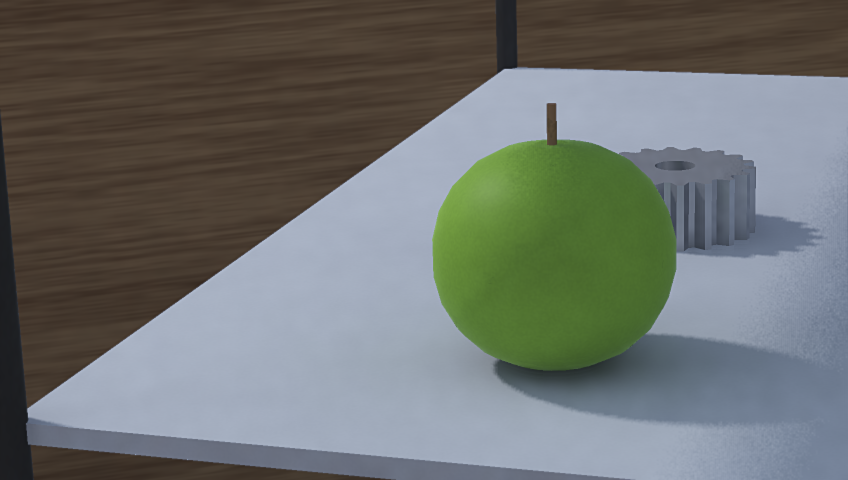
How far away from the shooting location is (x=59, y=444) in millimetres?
484

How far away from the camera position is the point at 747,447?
1.498ft

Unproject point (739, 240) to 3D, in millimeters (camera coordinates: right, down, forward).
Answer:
(95, 0, 616)

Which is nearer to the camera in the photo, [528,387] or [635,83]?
[528,387]

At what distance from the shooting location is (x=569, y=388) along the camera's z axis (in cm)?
49.7

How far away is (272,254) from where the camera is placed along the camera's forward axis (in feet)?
2.028

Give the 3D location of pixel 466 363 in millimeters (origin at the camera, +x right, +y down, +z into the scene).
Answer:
(11, 31, 517)

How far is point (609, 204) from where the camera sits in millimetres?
484

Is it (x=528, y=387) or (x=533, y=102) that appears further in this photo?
(x=533, y=102)

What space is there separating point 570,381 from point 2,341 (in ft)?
0.450

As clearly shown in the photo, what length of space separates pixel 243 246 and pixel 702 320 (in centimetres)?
54.9

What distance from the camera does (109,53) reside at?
1.019 meters

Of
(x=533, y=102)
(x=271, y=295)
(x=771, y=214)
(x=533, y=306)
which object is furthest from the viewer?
(x=533, y=102)

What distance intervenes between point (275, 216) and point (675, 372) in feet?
1.905

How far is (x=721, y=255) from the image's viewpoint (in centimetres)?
60.2

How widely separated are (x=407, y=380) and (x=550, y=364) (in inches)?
1.44

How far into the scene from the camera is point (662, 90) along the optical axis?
83.1 cm

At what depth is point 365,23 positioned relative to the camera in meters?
1.055

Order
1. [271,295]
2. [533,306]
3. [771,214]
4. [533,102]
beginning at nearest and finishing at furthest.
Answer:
[533,306]
[271,295]
[771,214]
[533,102]

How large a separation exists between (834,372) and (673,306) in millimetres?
65

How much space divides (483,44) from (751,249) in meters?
0.487

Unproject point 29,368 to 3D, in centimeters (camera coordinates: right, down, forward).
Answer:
(-20.3, 6.6, 104.8)

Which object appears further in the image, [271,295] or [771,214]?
[771,214]
